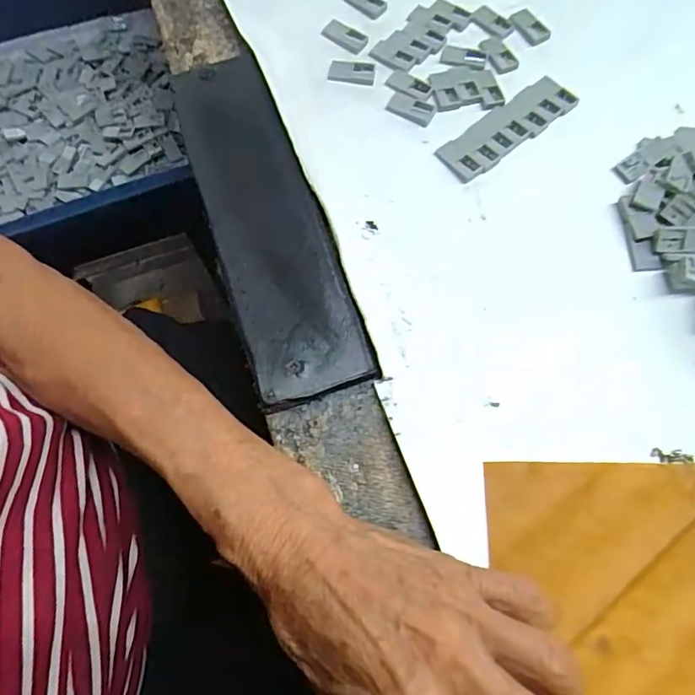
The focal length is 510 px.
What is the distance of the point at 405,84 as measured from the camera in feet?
1.035

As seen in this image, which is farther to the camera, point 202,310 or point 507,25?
point 202,310

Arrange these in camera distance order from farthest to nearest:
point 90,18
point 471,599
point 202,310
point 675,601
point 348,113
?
point 90,18 > point 202,310 > point 348,113 > point 675,601 > point 471,599

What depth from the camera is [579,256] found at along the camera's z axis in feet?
0.909

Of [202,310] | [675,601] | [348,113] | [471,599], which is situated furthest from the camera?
[202,310]

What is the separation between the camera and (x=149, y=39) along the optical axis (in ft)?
1.842

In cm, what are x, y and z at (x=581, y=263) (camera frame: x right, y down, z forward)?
(12.6, -4.5, 27.6)

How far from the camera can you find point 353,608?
0.185m

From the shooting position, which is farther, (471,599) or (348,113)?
(348,113)

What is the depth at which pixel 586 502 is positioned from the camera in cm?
23.4

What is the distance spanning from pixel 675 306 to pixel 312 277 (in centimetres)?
19.4

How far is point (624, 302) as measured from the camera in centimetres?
27.3

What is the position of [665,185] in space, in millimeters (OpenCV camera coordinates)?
(176, -89, 282)

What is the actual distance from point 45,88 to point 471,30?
0.441m

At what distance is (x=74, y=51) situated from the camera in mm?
556

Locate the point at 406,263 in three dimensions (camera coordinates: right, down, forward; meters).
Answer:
(0.033, -0.046, 0.281)

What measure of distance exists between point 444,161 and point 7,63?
0.547 metres

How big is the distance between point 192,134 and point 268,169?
5.3 centimetres

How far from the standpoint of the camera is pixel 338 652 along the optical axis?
0.592 feet

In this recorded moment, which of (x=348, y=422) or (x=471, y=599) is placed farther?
(x=348, y=422)

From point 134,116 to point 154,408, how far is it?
0.388 metres

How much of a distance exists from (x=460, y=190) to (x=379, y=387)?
128 mm

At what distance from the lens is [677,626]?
22.3 cm
